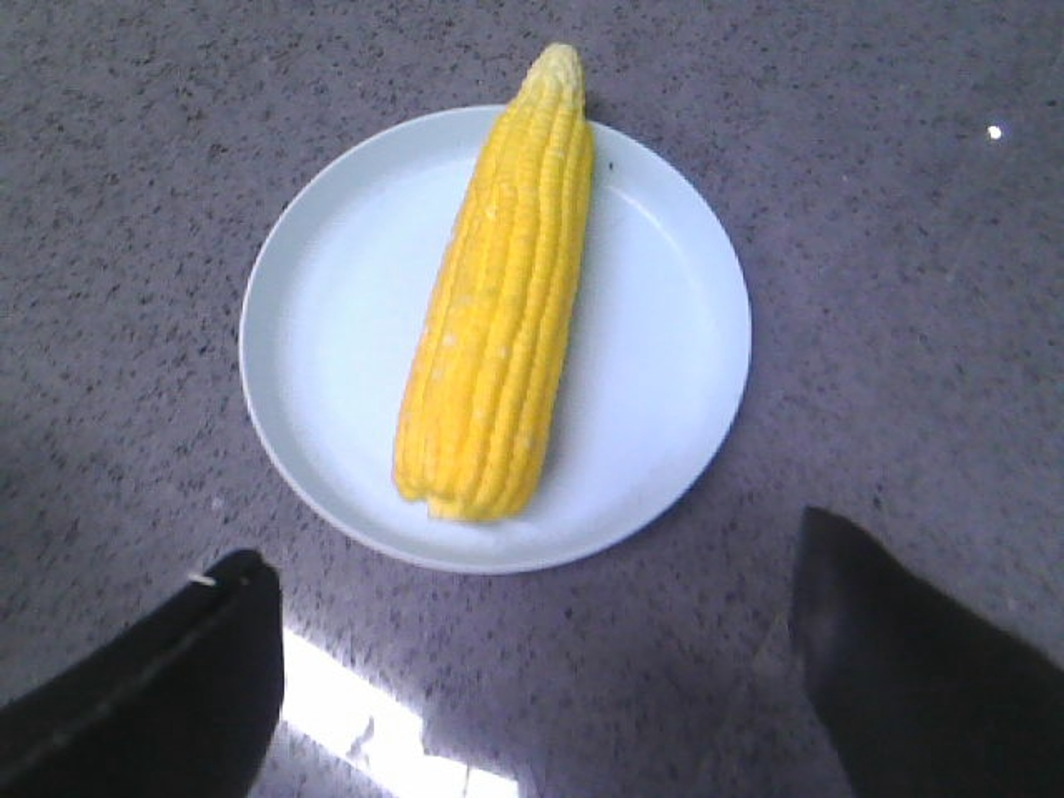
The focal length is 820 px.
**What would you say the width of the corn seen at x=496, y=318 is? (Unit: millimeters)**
~47mm

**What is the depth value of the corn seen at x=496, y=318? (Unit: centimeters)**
~26.8cm

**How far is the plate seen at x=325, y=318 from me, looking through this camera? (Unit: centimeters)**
~31.8cm

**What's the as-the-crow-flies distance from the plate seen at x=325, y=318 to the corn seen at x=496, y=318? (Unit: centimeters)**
~8.5cm

